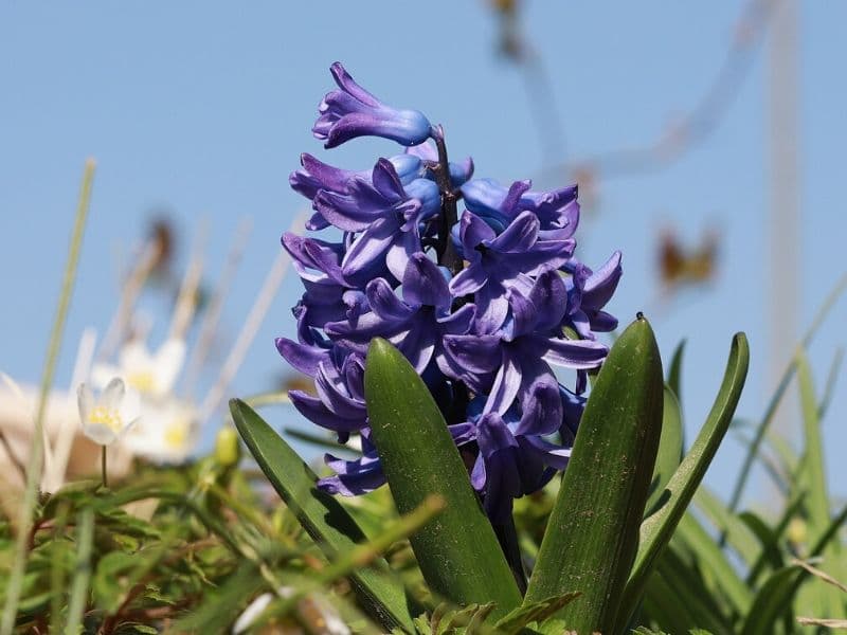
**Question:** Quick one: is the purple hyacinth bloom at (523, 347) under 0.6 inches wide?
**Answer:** no

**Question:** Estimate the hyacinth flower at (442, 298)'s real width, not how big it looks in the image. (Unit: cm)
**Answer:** Just about 8.9 centimetres.

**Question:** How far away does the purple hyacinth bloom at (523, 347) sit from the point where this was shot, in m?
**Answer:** It's about 0.458 metres away.

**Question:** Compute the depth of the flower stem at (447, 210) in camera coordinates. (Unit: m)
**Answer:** 0.487 metres, roughly.

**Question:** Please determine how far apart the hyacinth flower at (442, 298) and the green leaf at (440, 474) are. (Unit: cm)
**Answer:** 4.6 centimetres or so.

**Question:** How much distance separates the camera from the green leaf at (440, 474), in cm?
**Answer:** Close to 44.2 centimetres.

